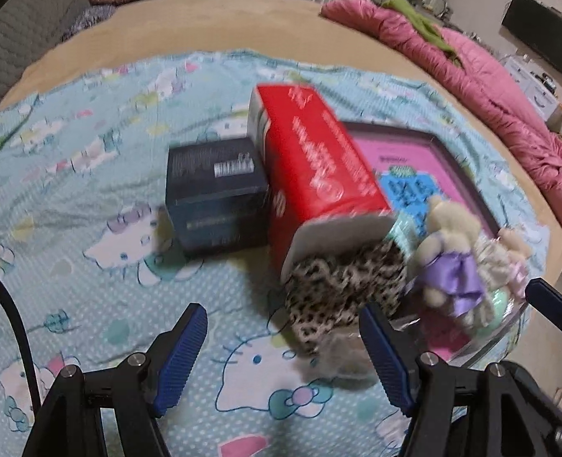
In this photo, of the surface at (377, 72) and the surface at (88, 126), the one closer to the camera is the surface at (88, 126).
The real-world distance between the surface at (160, 348) and the surface at (319, 208) is approximately 4.3 inches.
Of the surface at (319, 208) and the surface at (452, 137), the one in front from the camera's view is the surface at (319, 208).
Ranking the surface at (160, 348) and the surface at (361, 297) by depth, the farther comes out as the surface at (361, 297).
The camera is separated from the surface at (303, 274) by 6.4 inches.
A string stretched from the surface at (303, 274) to the surface at (452, 137) would measure 18.6 inches.
